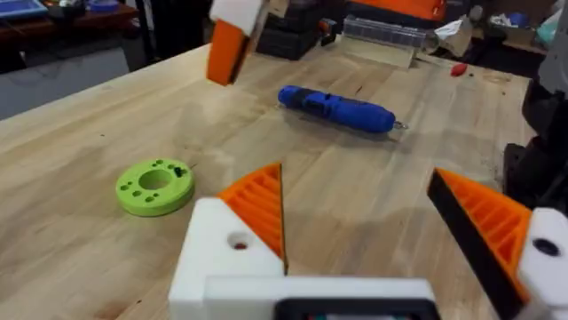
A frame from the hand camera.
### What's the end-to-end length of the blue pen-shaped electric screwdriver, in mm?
232 mm

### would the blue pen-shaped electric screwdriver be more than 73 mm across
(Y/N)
N

